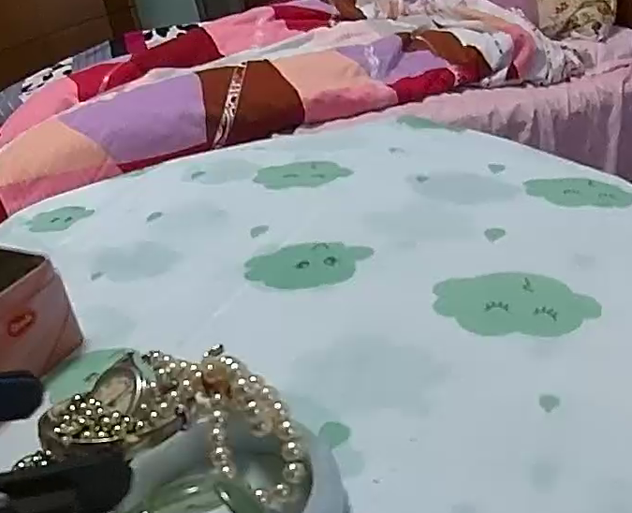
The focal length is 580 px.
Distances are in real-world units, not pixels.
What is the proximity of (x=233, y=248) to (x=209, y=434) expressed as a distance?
16.2 cm

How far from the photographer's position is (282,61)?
113.2 cm

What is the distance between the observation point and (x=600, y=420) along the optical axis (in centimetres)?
16.8

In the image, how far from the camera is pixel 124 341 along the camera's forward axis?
0.264 m

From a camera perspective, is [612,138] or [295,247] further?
[612,138]

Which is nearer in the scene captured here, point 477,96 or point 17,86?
point 477,96

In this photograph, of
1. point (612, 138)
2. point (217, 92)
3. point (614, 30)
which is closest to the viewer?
point (217, 92)

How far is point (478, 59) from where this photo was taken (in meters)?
1.217

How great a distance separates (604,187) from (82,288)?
315 mm

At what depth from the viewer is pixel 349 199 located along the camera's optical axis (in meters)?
0.348

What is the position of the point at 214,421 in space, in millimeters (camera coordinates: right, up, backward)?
(-32, -52, -175)

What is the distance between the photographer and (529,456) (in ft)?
0.532

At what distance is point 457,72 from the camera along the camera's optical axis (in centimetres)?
119.5

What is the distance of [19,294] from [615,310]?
260 mm

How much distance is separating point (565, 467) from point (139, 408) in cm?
14.3

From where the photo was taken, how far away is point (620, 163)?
1273 mm

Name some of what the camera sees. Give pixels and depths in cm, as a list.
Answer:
- tin (19, 315): 23.7 cm
- quilt (243, 90): 103.9 cm

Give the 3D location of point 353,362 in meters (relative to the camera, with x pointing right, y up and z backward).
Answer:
(0.015, -0.041, -0.219)
